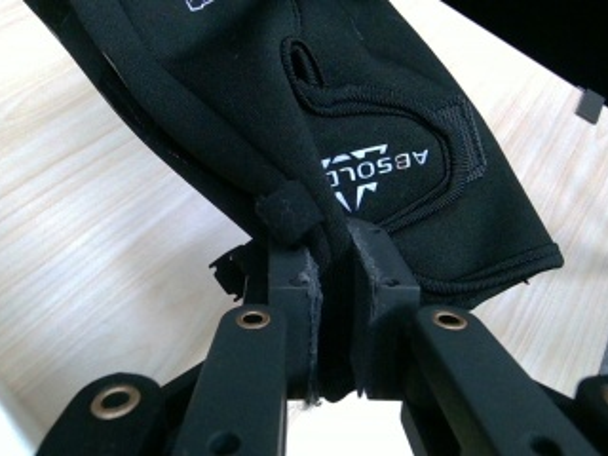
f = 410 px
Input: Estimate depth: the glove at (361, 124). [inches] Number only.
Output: 3.8
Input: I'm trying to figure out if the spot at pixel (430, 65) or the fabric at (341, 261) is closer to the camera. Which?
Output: fabric at (341, 261)
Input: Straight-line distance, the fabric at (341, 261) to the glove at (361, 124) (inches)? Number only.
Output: 1.3
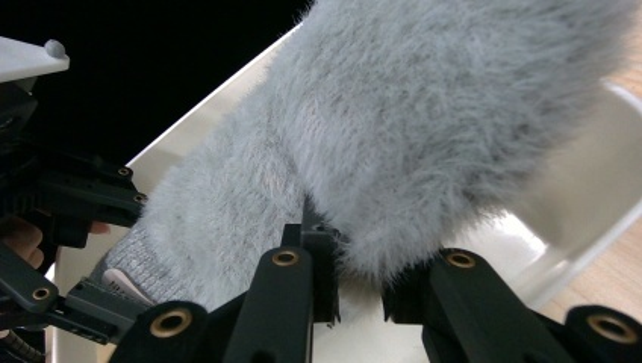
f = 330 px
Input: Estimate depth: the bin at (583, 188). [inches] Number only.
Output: 6.3
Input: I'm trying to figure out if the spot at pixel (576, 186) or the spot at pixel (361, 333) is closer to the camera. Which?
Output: spot at pixel (576, 186)
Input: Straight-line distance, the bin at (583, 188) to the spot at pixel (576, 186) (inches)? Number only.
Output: 0.2
